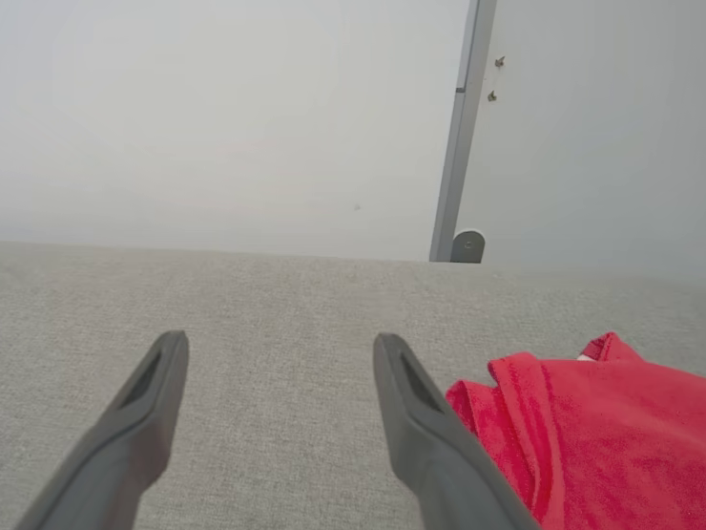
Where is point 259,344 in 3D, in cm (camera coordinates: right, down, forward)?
(-6.2, 5.3, 30.9)

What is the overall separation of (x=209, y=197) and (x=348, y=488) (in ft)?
1.63

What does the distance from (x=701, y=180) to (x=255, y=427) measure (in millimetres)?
696

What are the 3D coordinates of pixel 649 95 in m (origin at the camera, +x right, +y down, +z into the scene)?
(0.360, -0.207, 0.636)

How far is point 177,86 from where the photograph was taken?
560mm

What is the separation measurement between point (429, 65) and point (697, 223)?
45.5cm

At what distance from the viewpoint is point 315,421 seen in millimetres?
261

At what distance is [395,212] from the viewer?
642mm

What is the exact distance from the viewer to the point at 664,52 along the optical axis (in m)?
0.61

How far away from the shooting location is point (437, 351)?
31.9 centimetres

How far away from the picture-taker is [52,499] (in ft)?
0.20

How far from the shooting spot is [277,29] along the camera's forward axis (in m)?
0.52

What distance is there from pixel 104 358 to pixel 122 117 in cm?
41.8

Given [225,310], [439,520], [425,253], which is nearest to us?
[439,520]

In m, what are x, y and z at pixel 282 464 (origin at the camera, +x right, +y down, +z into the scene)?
(-0.035, 0.101, 0.237)

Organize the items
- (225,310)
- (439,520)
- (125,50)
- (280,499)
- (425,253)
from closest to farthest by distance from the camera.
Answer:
1. (439,520)
2. (280,499)
3. (225,310)
4. (125,50)
5. (425,253)

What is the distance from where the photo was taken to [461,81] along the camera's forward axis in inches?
22.59

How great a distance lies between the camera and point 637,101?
64.0 centimetres

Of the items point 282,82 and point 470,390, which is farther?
point 282,82

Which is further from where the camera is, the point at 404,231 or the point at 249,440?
the point at 404,231

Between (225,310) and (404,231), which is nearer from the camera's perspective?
(225,310)

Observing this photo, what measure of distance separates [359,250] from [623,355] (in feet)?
1.39

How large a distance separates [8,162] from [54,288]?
41.6 cm
